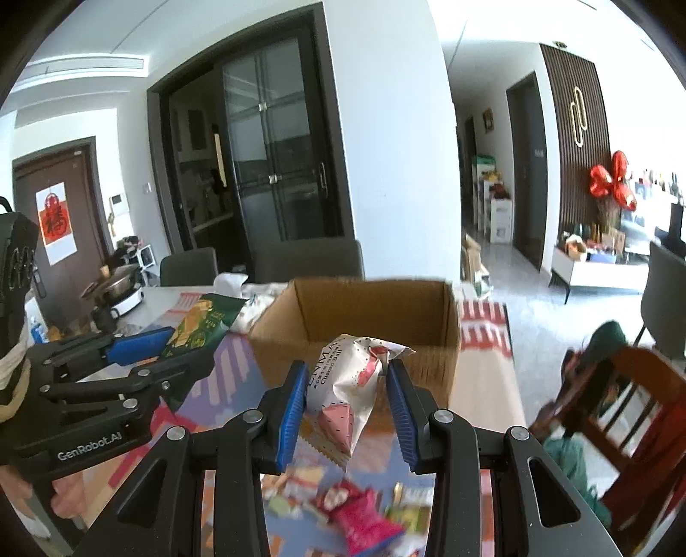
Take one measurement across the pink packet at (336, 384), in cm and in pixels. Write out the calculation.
True size ≈ 2.8 cm
Edge pixels: (313, 371), (372, 406)
Apparent size = √((372 - 313)² + (406 - 371)²) = 69 px
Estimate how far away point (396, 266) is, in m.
1.486
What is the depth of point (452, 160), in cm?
114.5
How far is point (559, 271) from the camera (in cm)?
169.6
